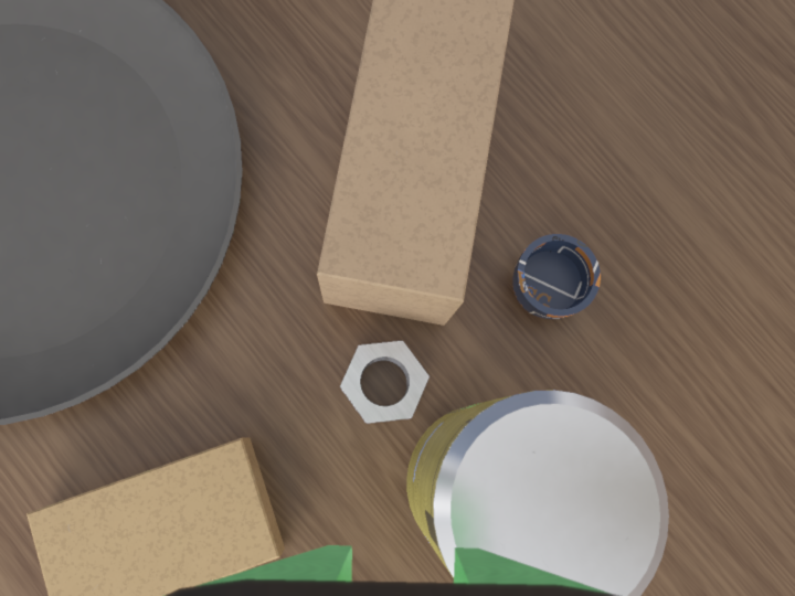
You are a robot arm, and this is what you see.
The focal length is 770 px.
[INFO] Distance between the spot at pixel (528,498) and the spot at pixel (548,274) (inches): 5.9 in
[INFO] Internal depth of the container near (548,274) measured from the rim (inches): 0.6 in
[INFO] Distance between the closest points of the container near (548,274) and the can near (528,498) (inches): 1.6 in
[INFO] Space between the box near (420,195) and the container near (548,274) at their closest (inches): 1.0 in
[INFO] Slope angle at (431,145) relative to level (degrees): 0 degrees
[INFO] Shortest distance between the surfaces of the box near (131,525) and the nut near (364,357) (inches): 1.7 in
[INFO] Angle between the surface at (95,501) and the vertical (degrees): 90 degrees
